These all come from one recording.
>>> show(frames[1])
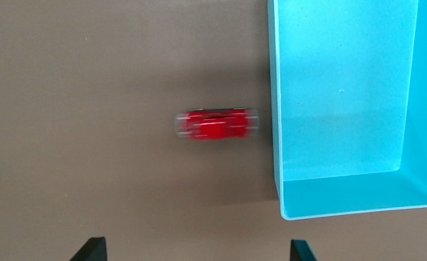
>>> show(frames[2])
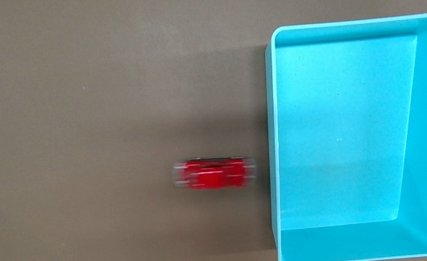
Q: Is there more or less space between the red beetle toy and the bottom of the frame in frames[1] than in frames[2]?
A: more
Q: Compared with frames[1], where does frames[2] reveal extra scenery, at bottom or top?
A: top
